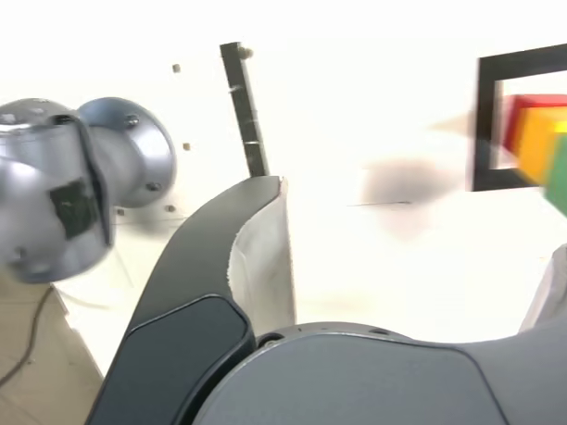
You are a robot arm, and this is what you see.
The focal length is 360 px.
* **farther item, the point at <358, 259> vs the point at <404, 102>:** the point at <358, 259>
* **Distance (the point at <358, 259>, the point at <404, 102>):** 15.2 centimeters
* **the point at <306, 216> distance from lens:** 34.3 centimeters
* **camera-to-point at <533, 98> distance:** 25.1 centimeters
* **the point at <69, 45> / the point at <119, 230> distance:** 18.1 centimeters
